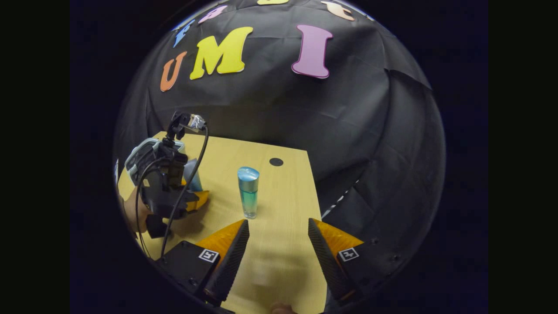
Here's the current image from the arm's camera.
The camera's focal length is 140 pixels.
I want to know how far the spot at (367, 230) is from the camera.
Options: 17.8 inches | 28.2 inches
28.2 inches
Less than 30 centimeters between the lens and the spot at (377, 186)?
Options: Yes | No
No
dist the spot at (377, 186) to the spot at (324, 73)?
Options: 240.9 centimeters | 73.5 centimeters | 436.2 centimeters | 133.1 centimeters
73.5 centimeters
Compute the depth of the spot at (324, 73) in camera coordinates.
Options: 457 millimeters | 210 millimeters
457 millimeters
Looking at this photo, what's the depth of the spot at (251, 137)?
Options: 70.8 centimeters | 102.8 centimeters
70.8 centimeters
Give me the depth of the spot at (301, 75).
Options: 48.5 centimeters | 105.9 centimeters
48.5 centimeters
